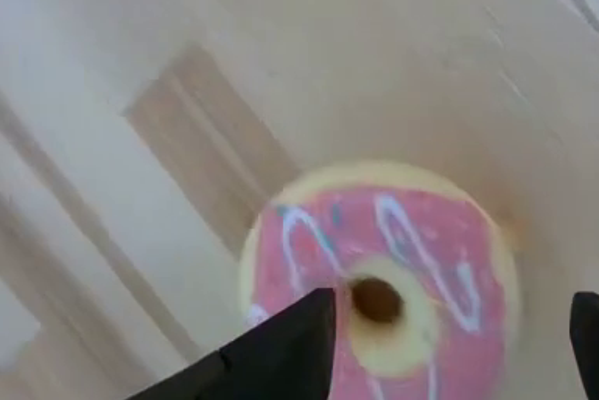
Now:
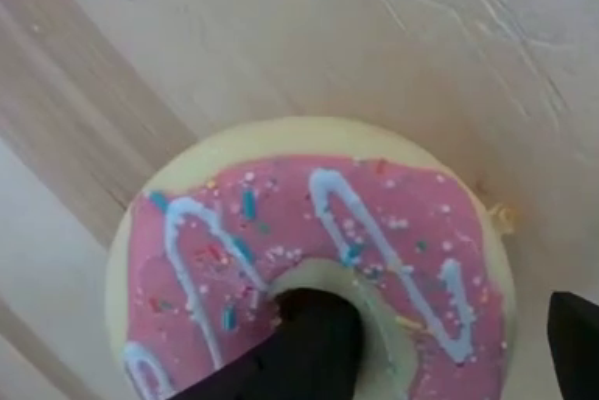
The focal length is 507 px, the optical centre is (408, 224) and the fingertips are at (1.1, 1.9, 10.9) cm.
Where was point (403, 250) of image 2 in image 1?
[434, 253]
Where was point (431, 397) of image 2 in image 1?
[450, 357]
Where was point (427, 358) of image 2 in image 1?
[447, 328]
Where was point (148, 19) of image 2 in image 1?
[279, 92]
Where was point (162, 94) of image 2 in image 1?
[276, 137]
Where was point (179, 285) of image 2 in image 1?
[288, 268]
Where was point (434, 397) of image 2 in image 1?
[452, 357]
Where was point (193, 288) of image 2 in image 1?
[297, 271]
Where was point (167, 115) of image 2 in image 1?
[278, 152]
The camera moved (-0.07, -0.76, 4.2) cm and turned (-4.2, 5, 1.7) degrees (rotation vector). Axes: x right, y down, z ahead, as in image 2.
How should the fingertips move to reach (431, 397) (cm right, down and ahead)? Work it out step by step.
Match in image 1: (450, 357)
Lens distortion: small
With the camera's turn undone = (450, 357) rotated by (4.2, -5, -1.7) degrees = (409, 317)
Shift in y = 317 - 397 = -80 px
Pixels from centre = 317 - 224 = 93 px
Depth = (focal length * move down - pixels from centre * move ahead) / shift = (507 * (-0.76) - 93 * 4.2) / (-80) = (-385.32 - 390.6) / (-80) = -775.92 / (-80) = 9.7 cm
Right of the camera = (x - centre x) * depth / focal length = (431 - 408) * 9.7 / 507 = 0.4 cm
Down from the camera = (y - centre y) * depth / focal length = (397 - 224) * 9.7 / 507 = 3.3 cm
From the fingertips = (right, down, depth) - fingertips = (0.4, 3.3, 9.7) - (1.1, 1.9, 10.9) = (-0.7, 1.4, -1.2) cm
Between the fingers? yes
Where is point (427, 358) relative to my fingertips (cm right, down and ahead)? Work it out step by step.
Match in image 1: (447, 328)
Lens distortion: small
With the camera's turn undone = (447, 328) rotated by (4.2, -5, -1.7) degrees = (405, 289)
Shift in y = 289 - 358 = -69 px
Pixels from centre = 289 - 224 = 65 px
Depth = (focal length * move down - pixels from centre * move ahead) / shift = (507 * (-0.76) - 65 * 4.2) / (-69) = (-385.32 - 273) / (-69) = -658.32 / (-69) = 9.5 cm
Right of the camera = (x - centre x) * depth / focal length = (427 - 408) * 9.5 / 507 = 0.4 cm
Down from the camera = (y - centre y) * depth / focal length = (358 - 224) * 9.5 / 507 = 2.5 cm
From the fingertips = (right, down, depth) - fingertips = (0.4, 2.5, 9.5) - (1.1, 1.9, 10.9) = (-0.7, 0.6, -1.4) cm
Between the fingers? yes
